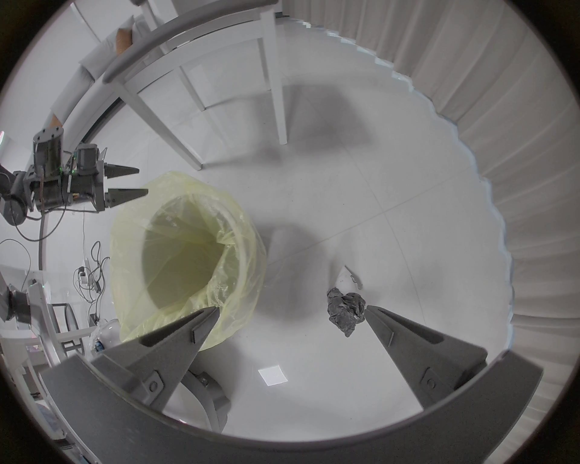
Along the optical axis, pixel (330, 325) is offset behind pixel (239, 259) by 206 mm.
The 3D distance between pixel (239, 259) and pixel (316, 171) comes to 401 mm.
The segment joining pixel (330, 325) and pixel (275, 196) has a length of 425 mm.
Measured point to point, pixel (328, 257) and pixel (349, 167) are 308 mm apart.
